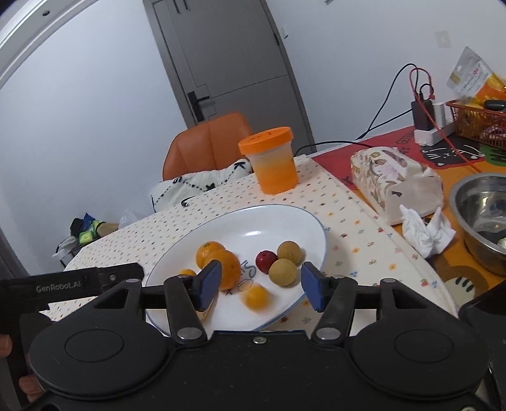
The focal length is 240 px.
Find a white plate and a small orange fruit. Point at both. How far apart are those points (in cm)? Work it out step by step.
White plate: at (284, 214), depth ≈ 29.1 cm
Small orange fruit: at (256, 296), depth ≈ 20.3 cm
Offset across the image ≈ 7.9 cm
Depth offset = 29.1 − 20.3 = 8.8 cm
Straight-line distance = √(offset across the image² + depth offset²) = √(7.9² + 8.8²) = 11.8 cm
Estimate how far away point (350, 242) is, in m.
0.25
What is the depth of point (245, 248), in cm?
29.9
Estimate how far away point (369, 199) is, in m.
0.30
